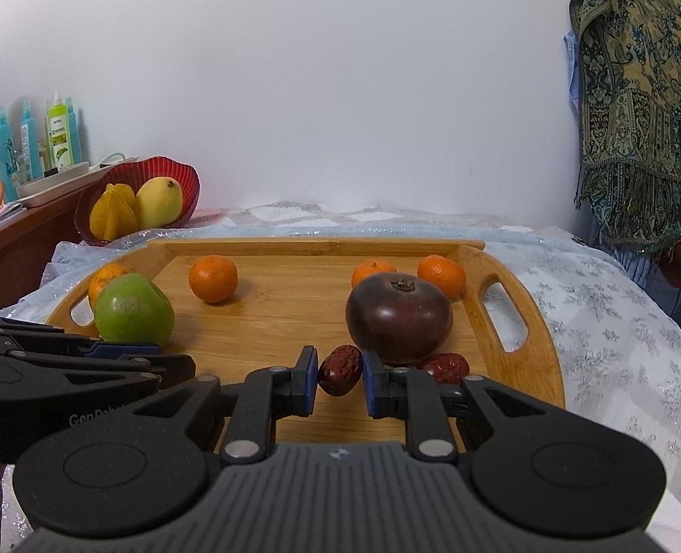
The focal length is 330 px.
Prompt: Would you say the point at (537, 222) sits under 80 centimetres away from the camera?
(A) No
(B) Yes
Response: B

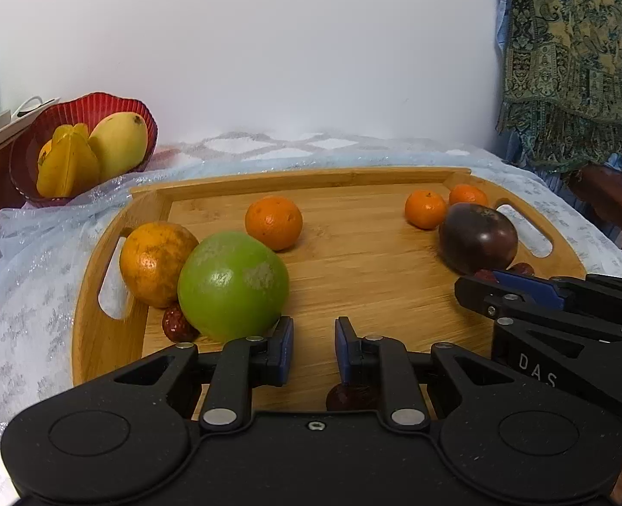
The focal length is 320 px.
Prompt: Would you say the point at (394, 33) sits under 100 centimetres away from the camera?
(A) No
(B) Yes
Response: B

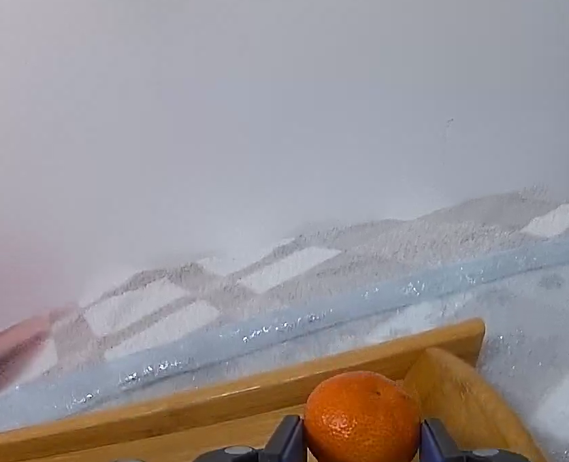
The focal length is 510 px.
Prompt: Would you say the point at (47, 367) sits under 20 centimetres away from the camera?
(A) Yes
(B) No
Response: B

